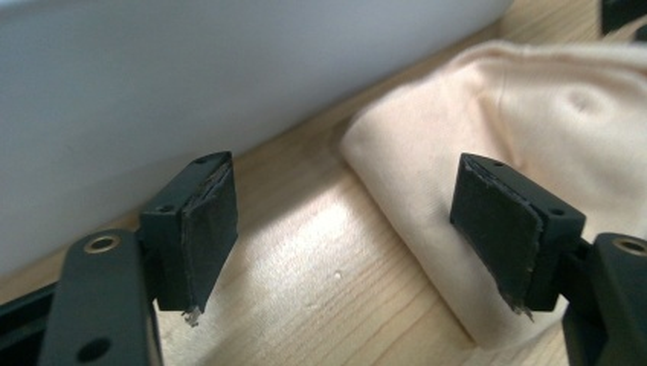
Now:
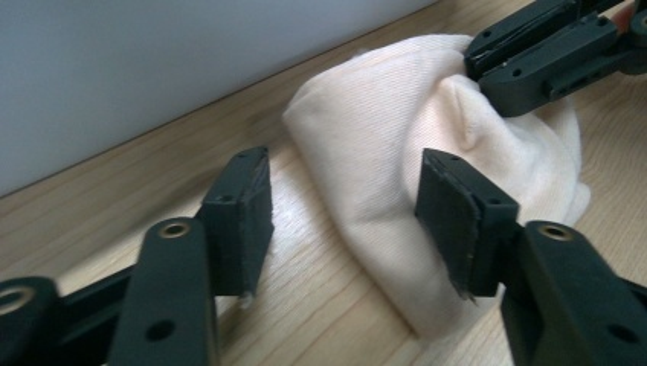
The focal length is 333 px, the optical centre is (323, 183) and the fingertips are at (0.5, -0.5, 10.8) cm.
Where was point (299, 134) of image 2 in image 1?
[353, 161]
